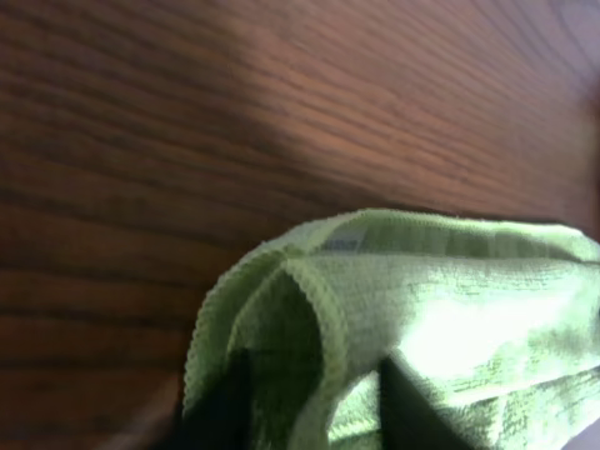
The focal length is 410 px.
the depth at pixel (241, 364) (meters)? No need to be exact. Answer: Maybe 0.08 m.
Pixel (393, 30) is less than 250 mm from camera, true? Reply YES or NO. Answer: YES.
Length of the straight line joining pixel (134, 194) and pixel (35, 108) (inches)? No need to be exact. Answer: Around 1 in.
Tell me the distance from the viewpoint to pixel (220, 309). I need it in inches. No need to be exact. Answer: It's 4 in away.
